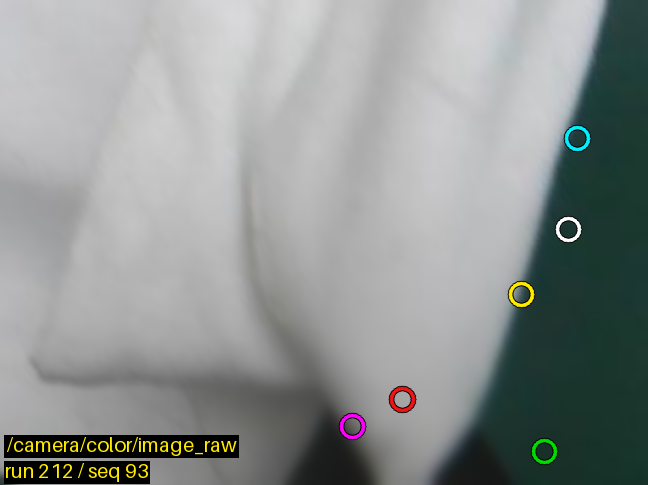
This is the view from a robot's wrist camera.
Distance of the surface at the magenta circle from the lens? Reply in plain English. The surface at the magenta circle has a depth from the camera of 108 mm.
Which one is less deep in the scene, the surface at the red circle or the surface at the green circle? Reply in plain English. When the surface at the red circle and the surface at the green circle are compared by distance to the camera, the closer is the surface at the red circle.
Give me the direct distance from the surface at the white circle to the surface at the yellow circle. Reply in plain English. A straight line from the surface at the white circle to the surface at the yellow circle would be 16 mm long.
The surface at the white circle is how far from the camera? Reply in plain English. Measured from the camera, the surface at the white circle is 185 mm away.
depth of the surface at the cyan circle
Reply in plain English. The image puts the surface at the cyan circle at a depth of 180 mm.
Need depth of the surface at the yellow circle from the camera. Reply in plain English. Looking through the camera, the surface at the yellow circle is about 191 mm away.
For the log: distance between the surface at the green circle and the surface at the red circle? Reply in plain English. The surface at the red circle lies at a distance from the surface at the green circle of about 96 mm.
